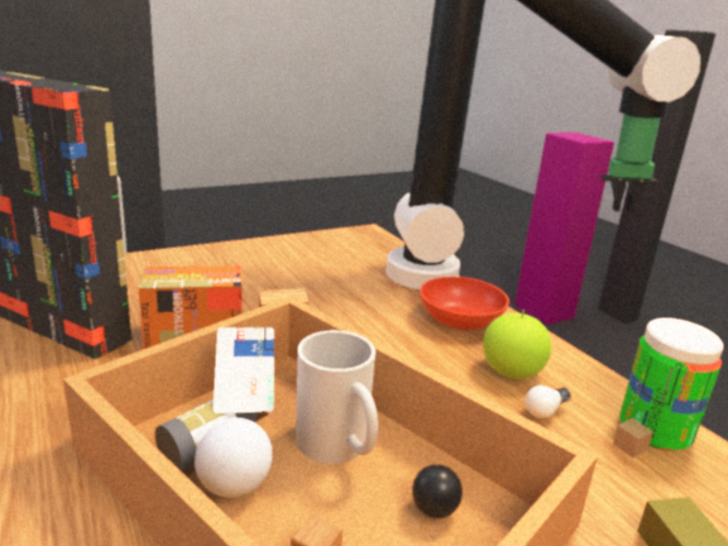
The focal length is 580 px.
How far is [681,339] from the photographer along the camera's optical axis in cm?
56.9

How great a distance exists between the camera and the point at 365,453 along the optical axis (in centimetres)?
51.5

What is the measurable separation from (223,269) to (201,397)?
17.8cm

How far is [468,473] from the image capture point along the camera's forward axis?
54.6cm

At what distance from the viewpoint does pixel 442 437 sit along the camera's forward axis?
0.568m

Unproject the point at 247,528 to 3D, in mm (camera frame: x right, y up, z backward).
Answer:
(-93, -205, -474)

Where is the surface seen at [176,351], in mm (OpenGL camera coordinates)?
(-186, -79, -586)

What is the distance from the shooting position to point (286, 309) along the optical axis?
2.240 ft

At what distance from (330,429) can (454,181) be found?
1.578 feet

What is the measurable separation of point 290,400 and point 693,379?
1.336 ft

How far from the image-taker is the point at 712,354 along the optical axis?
1.807ft

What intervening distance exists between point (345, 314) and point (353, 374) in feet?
1.042

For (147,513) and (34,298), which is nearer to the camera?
(147,513)

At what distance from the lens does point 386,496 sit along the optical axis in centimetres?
51.4

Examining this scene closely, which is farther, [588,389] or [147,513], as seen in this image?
[588,389]

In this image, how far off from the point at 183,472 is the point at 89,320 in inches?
9.33

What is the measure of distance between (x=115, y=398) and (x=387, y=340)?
34.1 cm

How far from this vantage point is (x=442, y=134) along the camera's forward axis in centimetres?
84.1

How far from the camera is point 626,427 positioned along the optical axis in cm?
58.9

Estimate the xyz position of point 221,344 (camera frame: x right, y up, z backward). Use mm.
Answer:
(-138, -69, -571)
